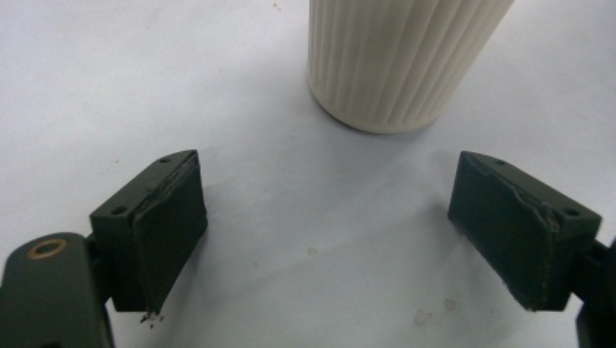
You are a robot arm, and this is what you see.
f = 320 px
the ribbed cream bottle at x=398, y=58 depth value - 8.8 centimetres.
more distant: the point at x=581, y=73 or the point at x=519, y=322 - The point at x=581, y=73.
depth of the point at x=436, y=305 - 9.4 centimetres.
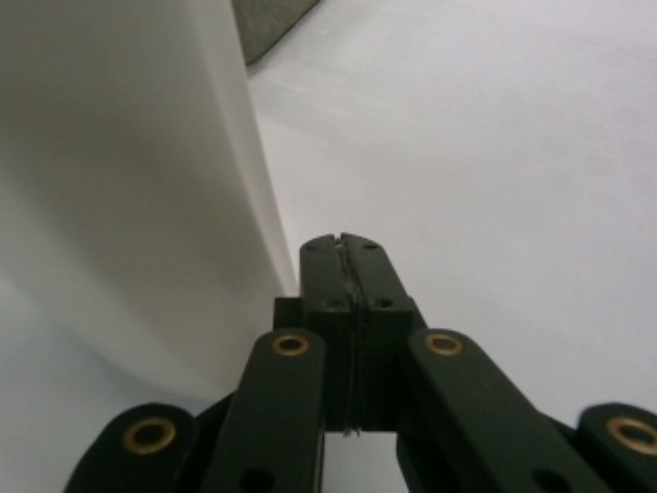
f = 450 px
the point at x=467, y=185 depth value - 17.6 centimetres.
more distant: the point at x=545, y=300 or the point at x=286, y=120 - The point at x=286, y=120.
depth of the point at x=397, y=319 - 7.7 centimetres.
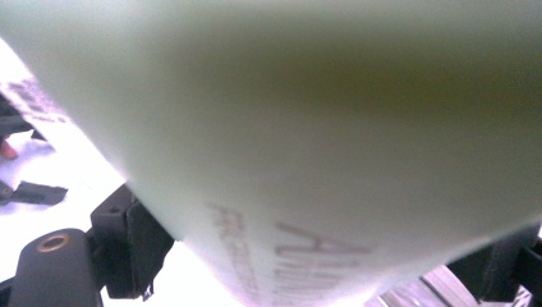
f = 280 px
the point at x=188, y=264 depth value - 26.5 centimetres.
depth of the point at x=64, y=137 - 33.4 centimetres.
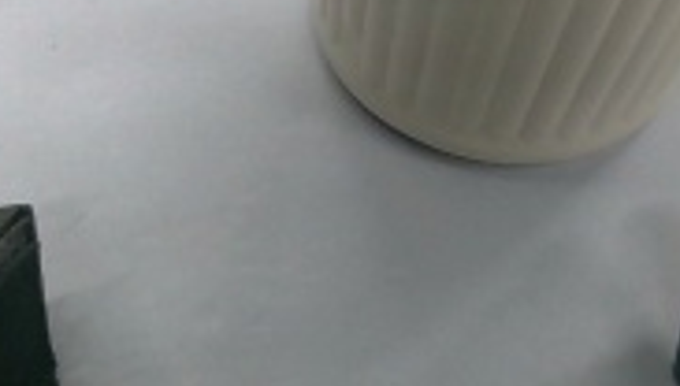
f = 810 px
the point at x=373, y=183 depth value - 11.8 centimetres.
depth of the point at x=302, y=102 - 12.5 centimetres.
